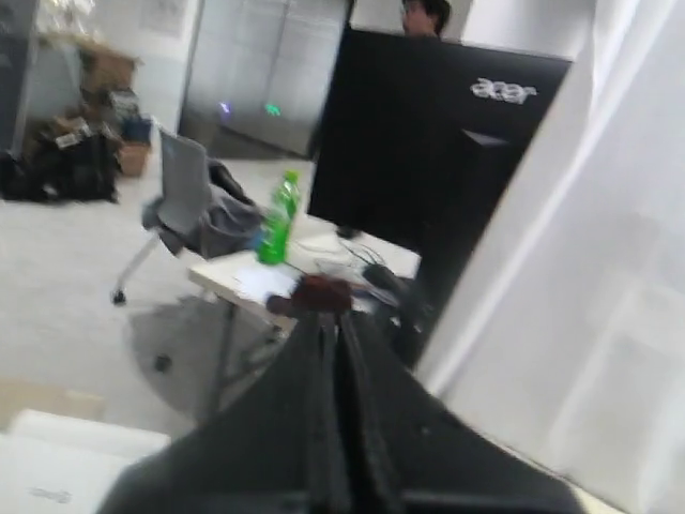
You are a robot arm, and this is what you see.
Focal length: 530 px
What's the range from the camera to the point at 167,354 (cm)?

212.8cm

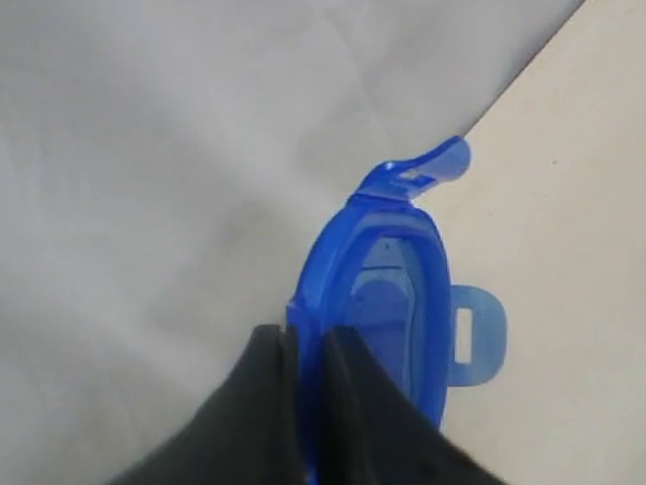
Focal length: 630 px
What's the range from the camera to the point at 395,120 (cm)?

52.5cm

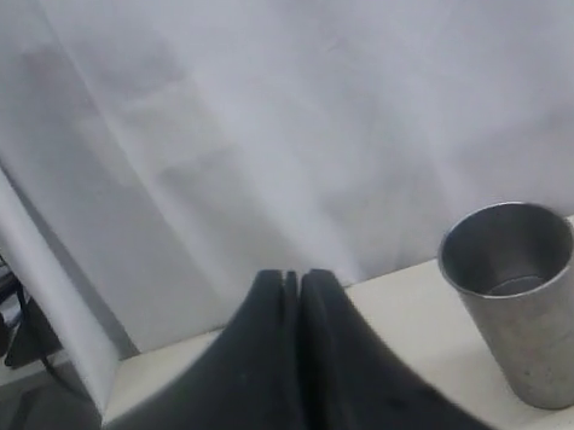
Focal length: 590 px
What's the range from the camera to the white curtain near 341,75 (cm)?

50.7cm

